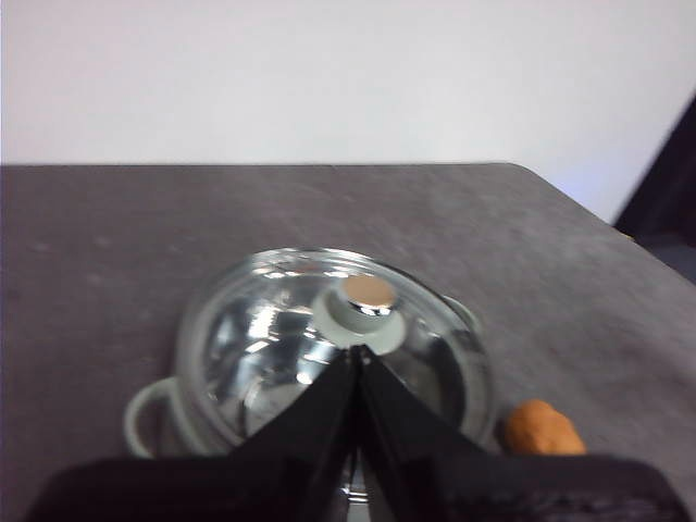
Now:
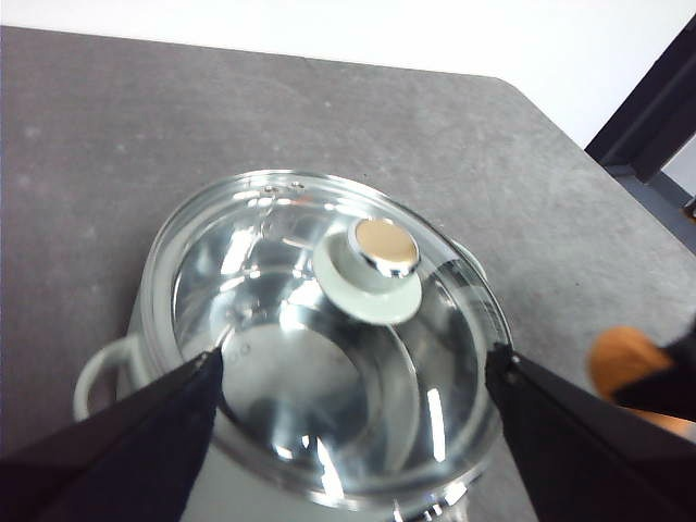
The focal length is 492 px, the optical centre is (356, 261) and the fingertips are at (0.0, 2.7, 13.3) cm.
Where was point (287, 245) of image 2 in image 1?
[301, 313]
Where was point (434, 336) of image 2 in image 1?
[423, 363]
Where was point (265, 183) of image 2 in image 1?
[279, 261]
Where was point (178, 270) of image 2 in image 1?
[210, 334]
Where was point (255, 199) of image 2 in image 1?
[270, 275]
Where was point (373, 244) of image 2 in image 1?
[358, 293]
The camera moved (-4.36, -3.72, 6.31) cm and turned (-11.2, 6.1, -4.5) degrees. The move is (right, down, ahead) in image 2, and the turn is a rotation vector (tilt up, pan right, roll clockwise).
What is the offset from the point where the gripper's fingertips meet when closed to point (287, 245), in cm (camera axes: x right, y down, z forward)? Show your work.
In image 1: (301, 313)
Lens distortion: small
Corrected for the turn = (301, 313) rotated by (11.2, -6.1, 4.5) degrees = (247, 210)
Shift in x = 247 - 287 = -40 px
Pixels from centre = 247 - 356 = -109 px
Depth = (focal length * move right - pixels from centre * move ahead) / shift = (492 * (-4.36) - (-109) * 6.31) / (-40) = (-2145.12 - (-687.79)) / (-40) = -1457.33 / (-40) = 36.4 cm
Right of the camera = (x - centre x) * depth / focal length = (287 - 356) * 36.4 / 492 = -5.1 cm
Down from the camera = (y - centre y) * depth / focal length = (245 - 261) * 36.4 / 492 = -1.2 cm
From the fingertips = (right, down, depth) - fingertips = (-5.1, -1.2, 36.4) - (0.0, 2.7, 13.3) = (-5.1, -3.9, 23.1) cm
Between the fingers? no
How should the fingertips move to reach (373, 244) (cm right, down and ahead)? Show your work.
In image 1: (358, 293)
Lens distortion: small
Corrected for the turn = (358, 293) rotated by (11.2, -6.1, 4.5) degrees = (306, 194)
Shift in x = 306 - 373 = -67 px
Pixels from centre = 306 - 356 = -50 px
Depth = (focal length * move right - pixels from centre * move ahead) / shift = (492 * (-4.36) - (-50) * 6.31) / (-67) = (-2145.12 - (-315.5)) / (-67) = -1829.62 / (-67) = 27.3 cm
Right of the camera = (x - centre x) * depth / focal length = (373 - 356) * 27.3 / 492 = 0.9 cm
Down from the camera = (y - centre y) * depth / focal length = (244 - 261) * 27.3 / 492 = -0.9 cm
From the fingertips = (right, down, depth) - fingertips = (0.9, -0.9, 27.3) - (0.0, 2.7, 13.3) = (0.9, -3.6, 14.0) cm
Between the fingers? no
